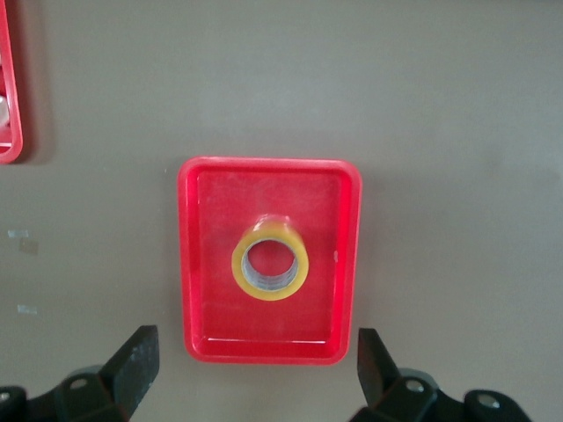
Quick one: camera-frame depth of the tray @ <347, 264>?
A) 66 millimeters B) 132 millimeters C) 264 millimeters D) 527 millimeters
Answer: D
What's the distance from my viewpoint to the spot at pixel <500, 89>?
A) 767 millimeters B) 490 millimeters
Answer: B
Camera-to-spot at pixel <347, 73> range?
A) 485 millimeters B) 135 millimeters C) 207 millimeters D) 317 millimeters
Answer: A
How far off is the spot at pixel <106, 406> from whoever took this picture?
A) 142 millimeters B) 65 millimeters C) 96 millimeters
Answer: C
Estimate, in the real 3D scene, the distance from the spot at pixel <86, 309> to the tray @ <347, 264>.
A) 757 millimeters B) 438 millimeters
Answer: B
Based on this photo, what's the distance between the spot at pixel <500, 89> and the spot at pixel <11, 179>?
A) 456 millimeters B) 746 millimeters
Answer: B
